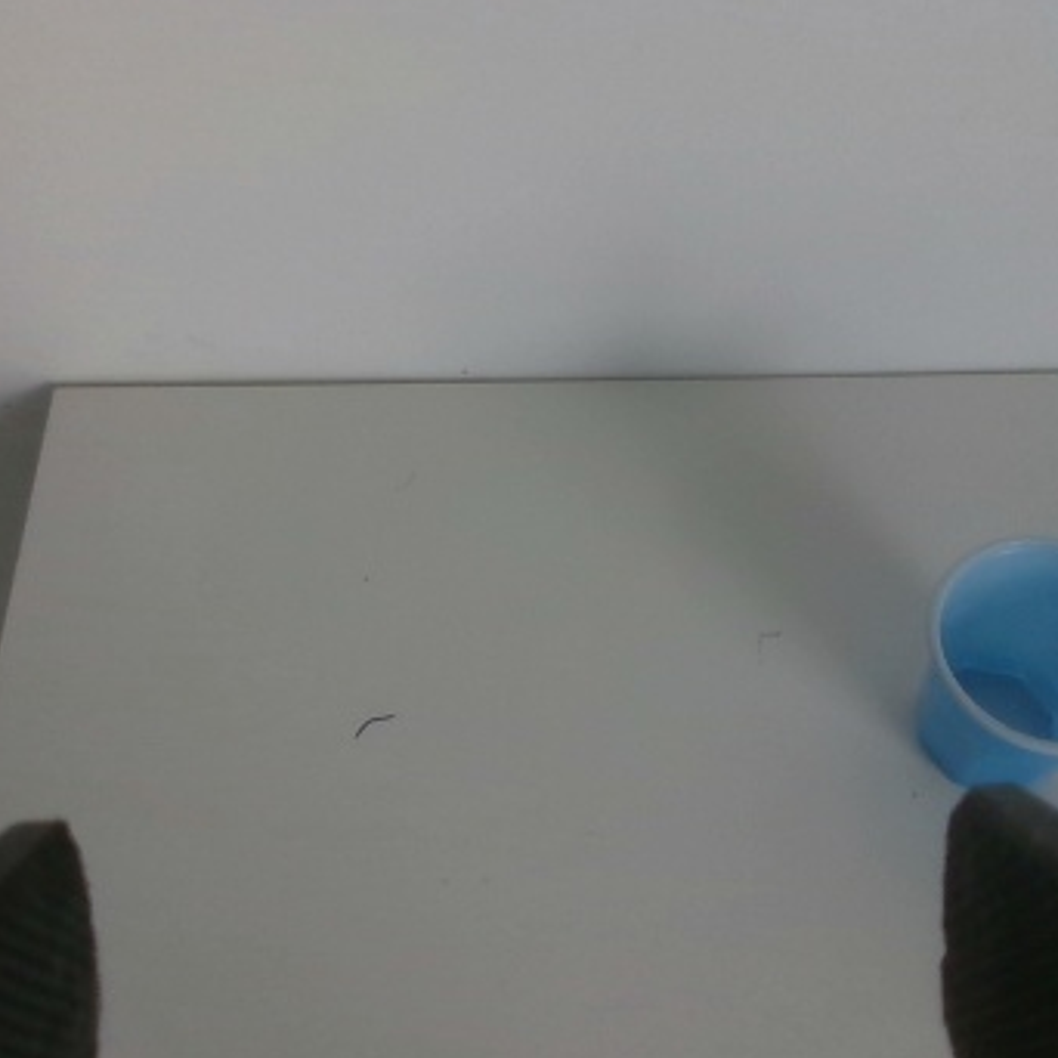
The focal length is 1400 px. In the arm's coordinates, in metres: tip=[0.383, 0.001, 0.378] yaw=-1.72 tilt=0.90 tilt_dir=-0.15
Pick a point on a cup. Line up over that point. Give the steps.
Cup: at (1053, 648)
Spot straight below the gripper: below the image
Error right in the image ~ 0.185 m
Error up in the image ~ 0.175 m
Image right, in the arm's axes = (cos(yaw), sin(yaw)) = (cos(-1.72), sin(-1.72)) = (-0.149, -0.989)
Image up, in the arm's axes = (-sin(yaw), cos(yaw)) = (0.989, -0.149)
Move = error right * image right + error up * image up = 0.185 * (-0.149, -0.989) + 0.175 * (0.989, -0.149) = (0.146, -0.209) m
Goal = tip + move = (0.383, 0.001) + (0.146, -0.209) = (0.529, -0.208) m
Length of the move = sqrt(0.146**2 + (-0.209)**2) = 0.255 m
Lined up to begin with (within 0.02 m)? 0.255 >= 0.02, so no
